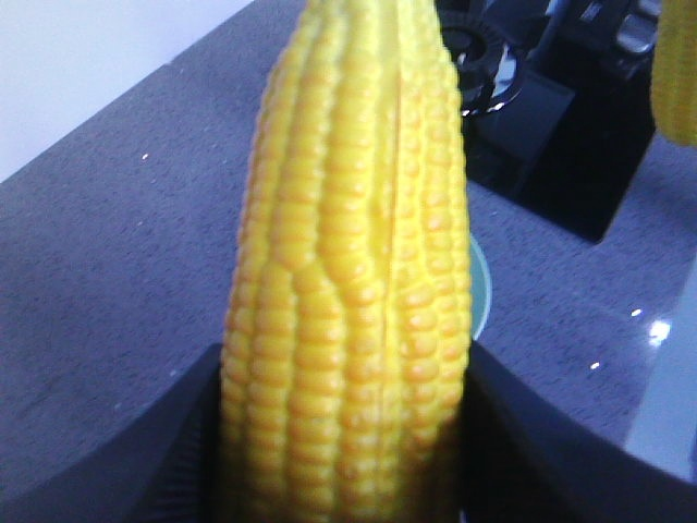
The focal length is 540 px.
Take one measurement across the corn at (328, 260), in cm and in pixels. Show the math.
Real span ≈ 4.3 cm
Edges: (237, 257), (468, 266)
Apparent span = √((468 − 237)² + (266 − 257)²) = 231 px
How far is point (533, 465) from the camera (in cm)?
6.9
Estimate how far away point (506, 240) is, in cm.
52.4
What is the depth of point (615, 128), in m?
0.609
